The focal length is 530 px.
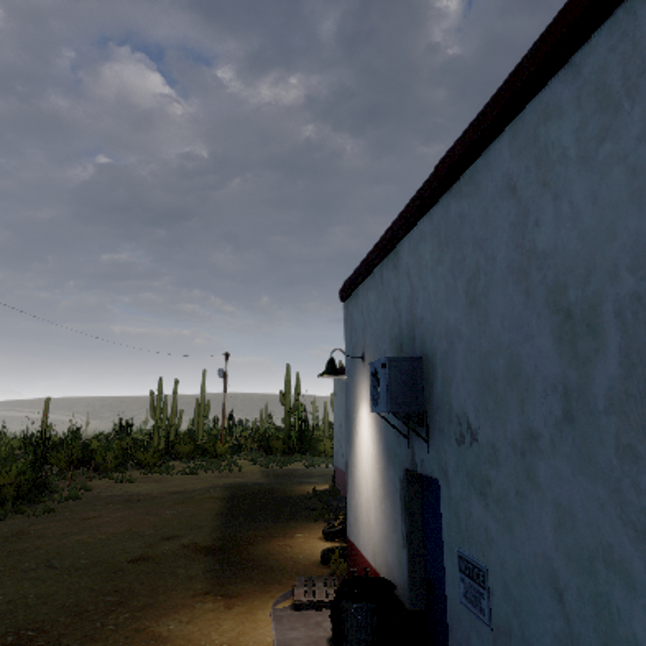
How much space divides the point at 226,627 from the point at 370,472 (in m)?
2.86

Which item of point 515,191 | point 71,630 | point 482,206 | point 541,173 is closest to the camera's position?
point 541,173

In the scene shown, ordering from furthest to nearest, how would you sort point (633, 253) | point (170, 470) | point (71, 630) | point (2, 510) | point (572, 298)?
point (170, 470) > point (2, 510) > point (71, 630) > point (572, 298) > point (633, 253)

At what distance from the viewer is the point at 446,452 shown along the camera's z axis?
492cm

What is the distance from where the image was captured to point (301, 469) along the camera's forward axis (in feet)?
112

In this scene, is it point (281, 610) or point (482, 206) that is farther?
point (281, 610)

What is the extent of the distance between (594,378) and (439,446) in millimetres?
2465

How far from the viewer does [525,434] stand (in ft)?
11.6

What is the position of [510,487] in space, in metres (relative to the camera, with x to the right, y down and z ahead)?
(1.29, 1.09, 3.74)

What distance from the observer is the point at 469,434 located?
441 cm

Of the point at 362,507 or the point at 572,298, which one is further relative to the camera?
the point at 362,507

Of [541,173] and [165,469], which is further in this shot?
[165,469]

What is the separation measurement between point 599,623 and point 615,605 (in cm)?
20

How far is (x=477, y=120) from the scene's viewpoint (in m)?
3.93

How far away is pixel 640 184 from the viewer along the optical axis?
2.37 metres

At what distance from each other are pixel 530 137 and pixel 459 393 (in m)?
2.24

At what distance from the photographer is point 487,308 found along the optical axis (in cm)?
402

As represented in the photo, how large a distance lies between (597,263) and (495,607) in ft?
8.70

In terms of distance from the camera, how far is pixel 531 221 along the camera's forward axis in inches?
132

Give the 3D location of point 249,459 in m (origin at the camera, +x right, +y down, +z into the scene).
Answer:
(-5.39, 9.80, 41.44)

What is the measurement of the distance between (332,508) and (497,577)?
435 inches

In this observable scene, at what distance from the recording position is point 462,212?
4.46 meters

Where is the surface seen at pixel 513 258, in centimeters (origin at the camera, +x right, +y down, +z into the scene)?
(134, -47, 360)
